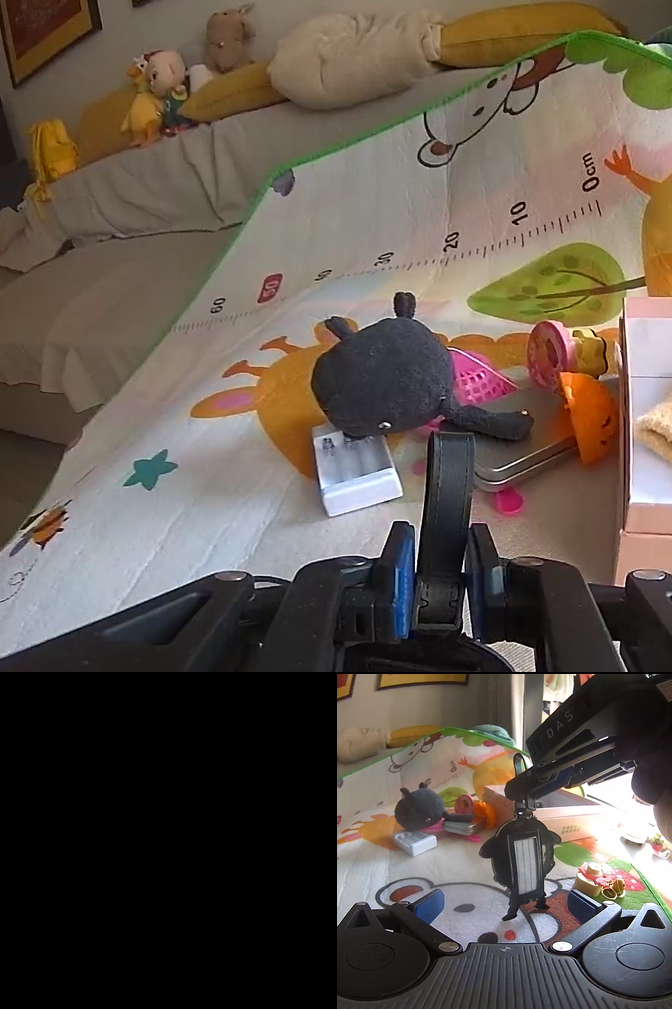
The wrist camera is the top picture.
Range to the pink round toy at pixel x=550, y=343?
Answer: roughly 35.6 cm
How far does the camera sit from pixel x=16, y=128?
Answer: roughly 215.7 cm
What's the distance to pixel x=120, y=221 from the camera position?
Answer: roughly 172.6 cm
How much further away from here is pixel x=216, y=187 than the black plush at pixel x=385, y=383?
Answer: roughly 116.7 cm
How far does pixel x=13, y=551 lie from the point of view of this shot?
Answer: roughly 36.9 cm
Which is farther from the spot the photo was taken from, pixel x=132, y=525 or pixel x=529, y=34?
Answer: pixel x=529, y=34
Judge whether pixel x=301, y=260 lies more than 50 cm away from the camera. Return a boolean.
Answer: true
